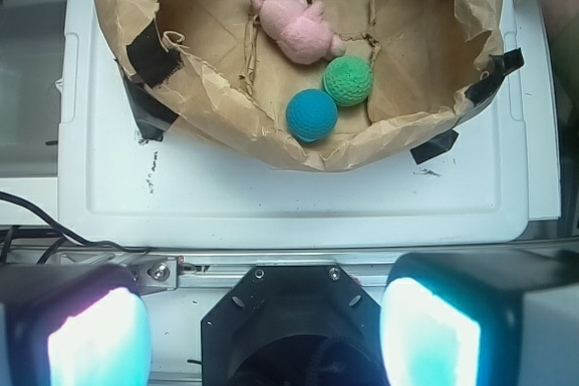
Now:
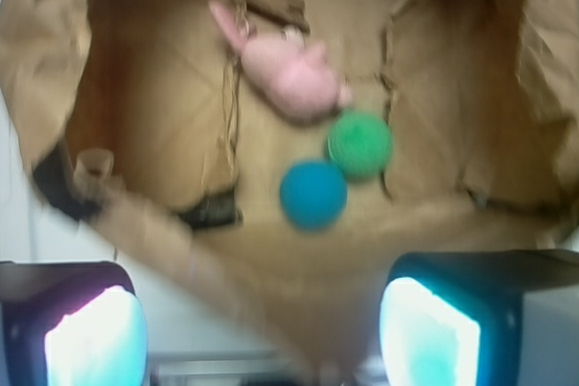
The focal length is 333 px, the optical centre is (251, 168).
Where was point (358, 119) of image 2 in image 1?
[347, 60]
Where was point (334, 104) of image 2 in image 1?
[329, 48]
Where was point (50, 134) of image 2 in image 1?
[142, 26]
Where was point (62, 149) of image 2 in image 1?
[151, 30]
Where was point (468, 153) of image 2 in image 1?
[435, 95]
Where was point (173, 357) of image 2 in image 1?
[195, 251]
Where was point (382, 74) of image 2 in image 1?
[368, 35]
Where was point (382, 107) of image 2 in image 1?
[367, 58]
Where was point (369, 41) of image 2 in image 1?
[358, 9]
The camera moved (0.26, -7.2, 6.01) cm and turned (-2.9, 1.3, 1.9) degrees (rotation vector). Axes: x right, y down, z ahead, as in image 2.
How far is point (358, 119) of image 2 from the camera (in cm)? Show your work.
Same point in image 1: (347, 60)
Lens distortion: small
Without the rotation = (347, 60) rotated by (2.9, -1.3, -1.9) degrees = (337, 39)
Disparity in y = 39 − 119 = -80 px
Pixels from centre = 39 − 168 = -129 px
Depth = (focal length × move down − pixels from centre × move ahead) / disparity = (333 × (-7.2) − (-129) × 6.01) / (-80) = (-2397.6 − (-775.29)) / (-80) = -1622.31 / (-80) = 20.3 cm
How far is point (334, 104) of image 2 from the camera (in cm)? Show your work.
Same point in image 1: (329, 48)
Lens distortion: small
Without the rotation = (329, 48) rotated by (2.9, -1.3, -1.9) degrees = (318, 27)
Disparity in y = 27 − 104 = -77 px
Pixels from centre = 27 − 168 = -141 px
Depth = (focal length × move down − pixels from centre × move ahead) / disparity = (333 × (-7.2) − (-141) × 6.01) / (-77) = (-2397.6 − (-847.41)) / (-77) = -1550.19 / (-77) = 20.1 cm
